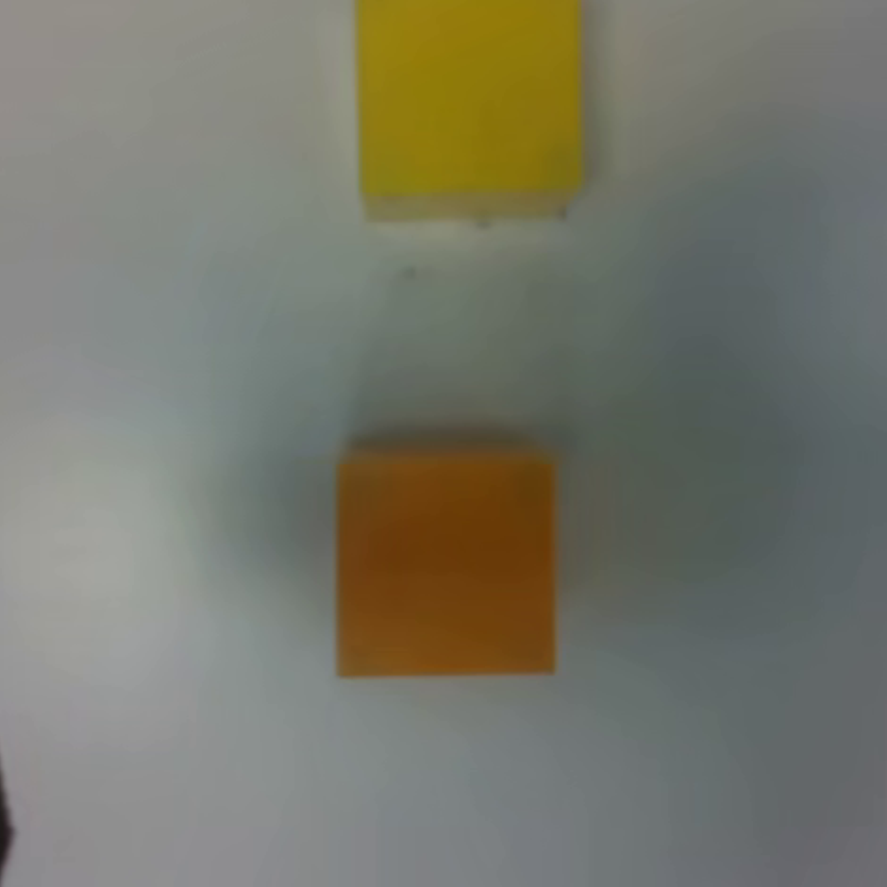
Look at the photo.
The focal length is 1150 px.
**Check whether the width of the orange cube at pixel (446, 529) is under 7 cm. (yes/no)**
Yes.

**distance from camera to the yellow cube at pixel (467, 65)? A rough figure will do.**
That's 20 cm.

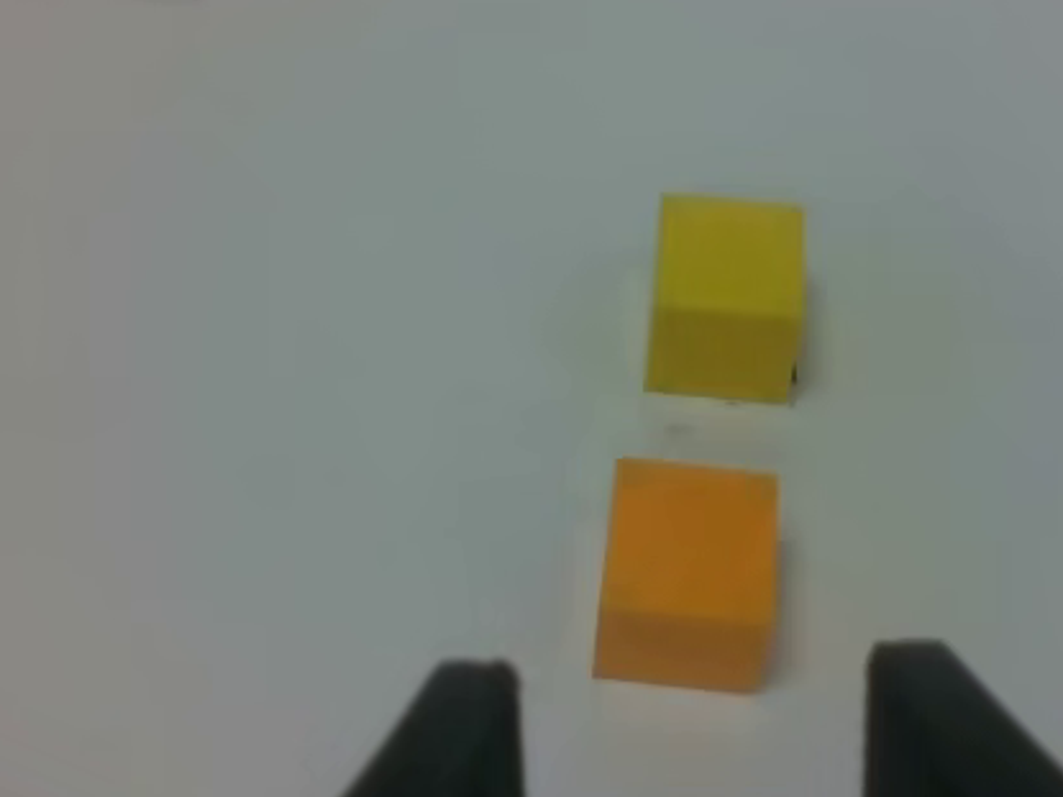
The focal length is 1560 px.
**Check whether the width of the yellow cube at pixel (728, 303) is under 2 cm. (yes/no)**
No.

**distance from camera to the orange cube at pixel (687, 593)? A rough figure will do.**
That's 35 cm.

